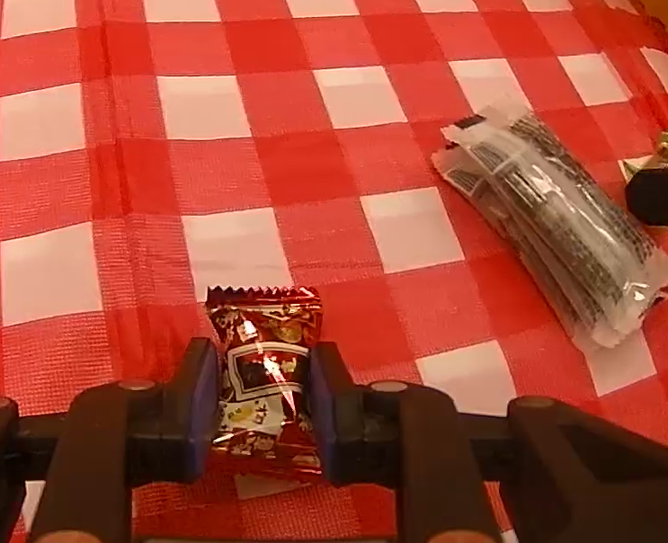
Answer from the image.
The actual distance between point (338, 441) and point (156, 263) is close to 10.3 cm.
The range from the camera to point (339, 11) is 25.2 cm.
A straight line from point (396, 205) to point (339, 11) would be 9.2 cm long.
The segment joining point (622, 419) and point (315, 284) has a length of 10.8 cm.
